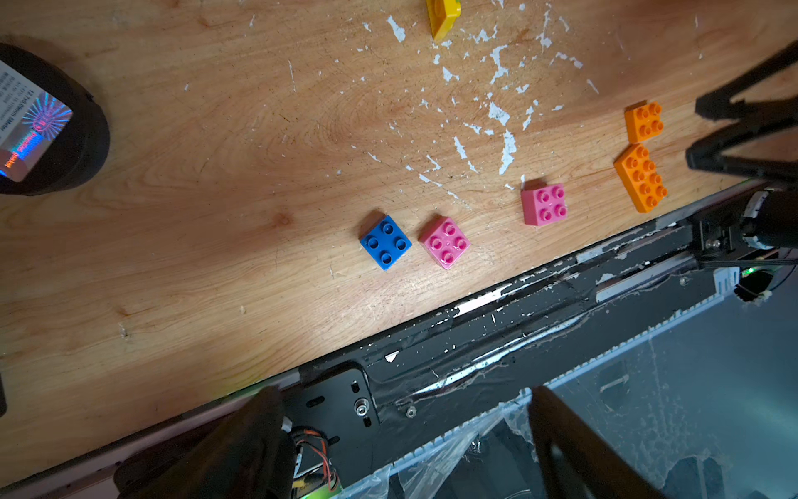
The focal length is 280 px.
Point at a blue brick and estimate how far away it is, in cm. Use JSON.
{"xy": [385, 242], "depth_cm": 22.9}
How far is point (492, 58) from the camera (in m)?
0.25
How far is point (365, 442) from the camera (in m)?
0.27
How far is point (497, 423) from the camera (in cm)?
29.5
